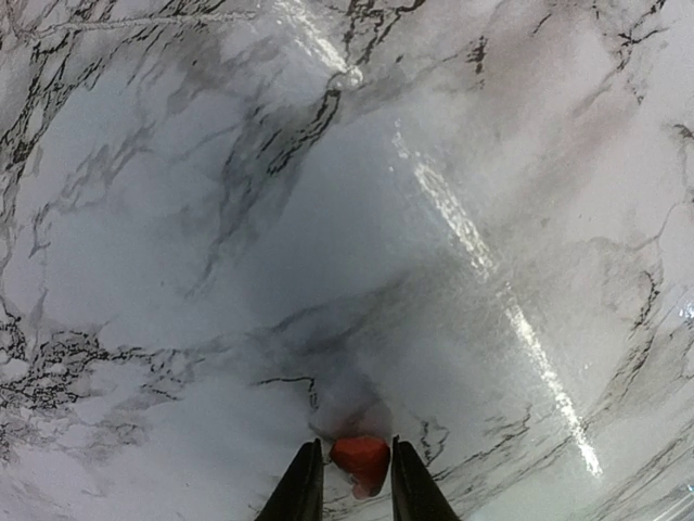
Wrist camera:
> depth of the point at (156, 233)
0.074 meters
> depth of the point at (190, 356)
0.087 meters
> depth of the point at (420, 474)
0.072 meters
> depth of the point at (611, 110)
0.064 meters
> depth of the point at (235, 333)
0.084 meters
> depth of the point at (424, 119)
0.067 meters
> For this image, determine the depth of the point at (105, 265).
0.077 meters
